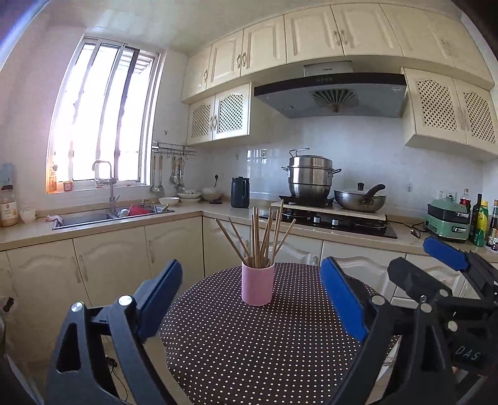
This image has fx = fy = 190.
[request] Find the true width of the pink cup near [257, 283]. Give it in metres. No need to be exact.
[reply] 0.08 metres wide.
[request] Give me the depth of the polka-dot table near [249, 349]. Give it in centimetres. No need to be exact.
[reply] Its depth is about 29 centimetres.
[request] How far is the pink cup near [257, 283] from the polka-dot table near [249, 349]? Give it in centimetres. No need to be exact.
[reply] My estimate is 17 centimetres.
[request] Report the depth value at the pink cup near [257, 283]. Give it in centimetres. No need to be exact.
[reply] About 43 centimetres.
